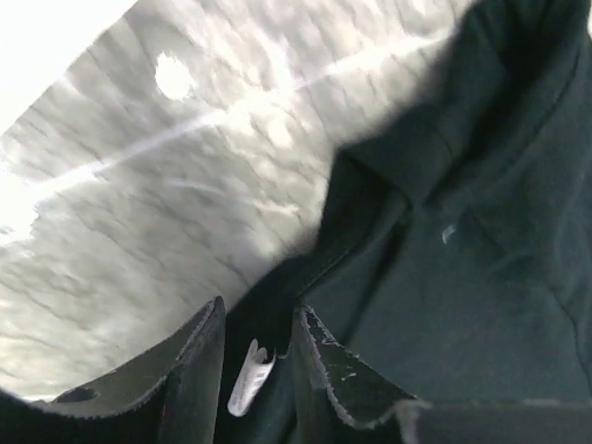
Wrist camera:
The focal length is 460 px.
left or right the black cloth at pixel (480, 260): Right
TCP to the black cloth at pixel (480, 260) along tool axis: 0.03m
